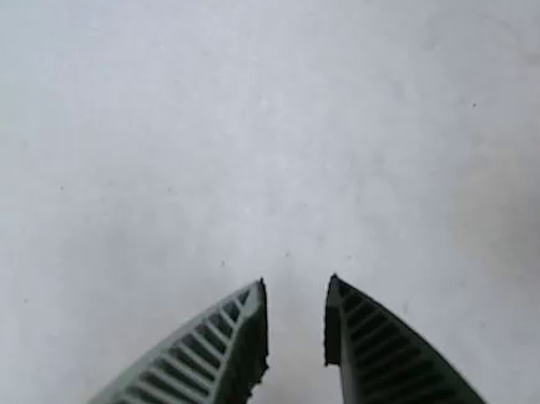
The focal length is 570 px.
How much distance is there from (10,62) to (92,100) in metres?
0.047

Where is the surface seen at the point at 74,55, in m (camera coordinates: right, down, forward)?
(-0.078, -0.059, 0.228)

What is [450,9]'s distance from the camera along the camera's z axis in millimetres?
180

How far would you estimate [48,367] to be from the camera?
7.94 inches

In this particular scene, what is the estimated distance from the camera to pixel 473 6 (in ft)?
0.583

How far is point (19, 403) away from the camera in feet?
0.664

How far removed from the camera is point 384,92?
0.182m

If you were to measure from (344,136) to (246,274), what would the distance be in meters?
0.055

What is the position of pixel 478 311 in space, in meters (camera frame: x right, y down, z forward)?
(0.058, 0.030, 0.158)

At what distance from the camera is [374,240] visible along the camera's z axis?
17.2 cm

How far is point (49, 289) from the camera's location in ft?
0.677

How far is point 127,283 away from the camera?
0.198 metres

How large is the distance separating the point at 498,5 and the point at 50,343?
0.187 meters

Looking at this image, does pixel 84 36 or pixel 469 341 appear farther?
pixel 84 36

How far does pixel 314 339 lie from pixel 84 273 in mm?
86

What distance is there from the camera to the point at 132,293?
0.647ft

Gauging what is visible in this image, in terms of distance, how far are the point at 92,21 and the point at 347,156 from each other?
0.122 m

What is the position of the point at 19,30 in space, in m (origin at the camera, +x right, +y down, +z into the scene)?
(-0.105, -0.072, 0.240)

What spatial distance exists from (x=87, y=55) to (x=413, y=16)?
0.127 metres
